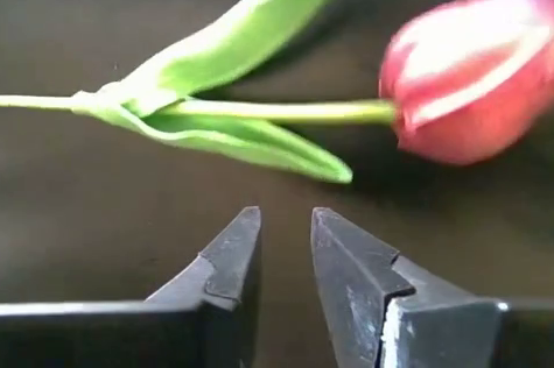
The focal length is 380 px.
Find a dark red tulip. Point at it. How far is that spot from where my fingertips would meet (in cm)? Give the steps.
Where the fingertips would meet: at (294, 223), depth ~ 10.9 cm
Dark red tulip: at (478, 71), depth ~ 8.1 cm
Ahead = object depth - fingertip depth = 8.1 - 10.9 = -2.8 cm
Right of the fingertips ~ 3.7 cm
Down from the fingertips ~ -3.7 cm
Straight-line distance = sqrt(ahead**2 + right**2 + down**2) = sqrt((-2.8)**2 + 3.7**2 + (-3.7)**2) = 5.9 cm
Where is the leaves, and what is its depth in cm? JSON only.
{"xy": [228, 129], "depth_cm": 12.4}
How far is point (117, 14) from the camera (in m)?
0.146
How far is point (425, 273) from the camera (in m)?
0.068
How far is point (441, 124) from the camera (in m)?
0.087
